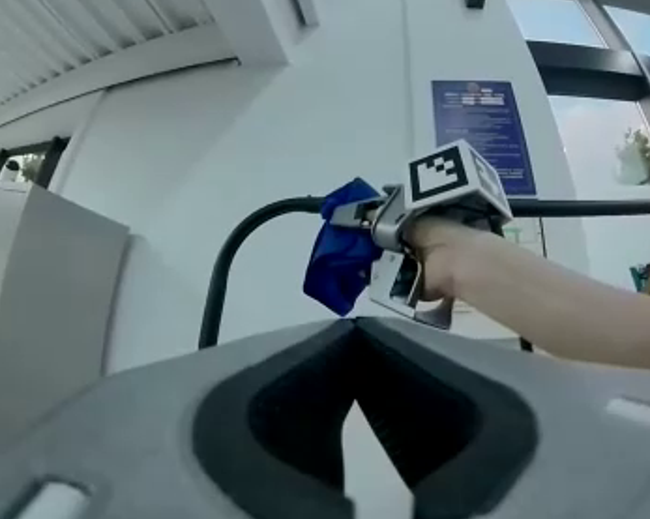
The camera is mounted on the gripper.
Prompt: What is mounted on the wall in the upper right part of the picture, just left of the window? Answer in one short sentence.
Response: It is a dark blue poster or sign with lines of pale text.

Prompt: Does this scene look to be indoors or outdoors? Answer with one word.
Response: Indoors

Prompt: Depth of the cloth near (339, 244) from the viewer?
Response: 0.324 metres

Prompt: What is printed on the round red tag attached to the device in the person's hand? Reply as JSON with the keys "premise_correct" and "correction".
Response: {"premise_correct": false, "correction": "The tag on the hand-held device is not round and red; it is a white cube with black-and-white square marker patterns."}

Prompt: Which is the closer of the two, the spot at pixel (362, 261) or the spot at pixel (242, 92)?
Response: the spot at pixel (362, 261)

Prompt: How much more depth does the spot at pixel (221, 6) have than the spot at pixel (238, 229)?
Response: 0.358 metres

